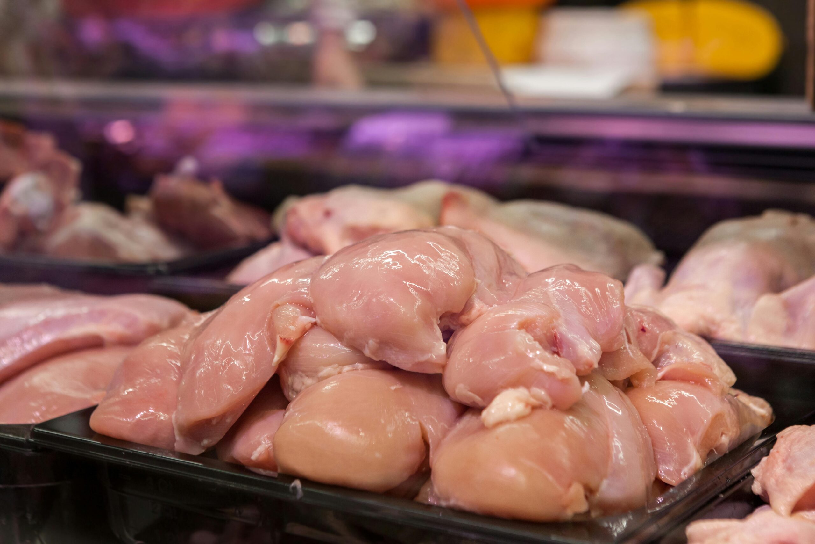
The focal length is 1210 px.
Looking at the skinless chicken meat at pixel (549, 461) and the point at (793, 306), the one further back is the point at (793, 306).
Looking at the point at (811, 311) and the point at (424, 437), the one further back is the point at (811, 311).
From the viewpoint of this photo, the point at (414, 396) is 74.4 centimetres away.
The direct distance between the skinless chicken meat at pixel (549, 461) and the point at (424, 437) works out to 8.8 centimetres.
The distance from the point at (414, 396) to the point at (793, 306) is 38.9 centimetres.
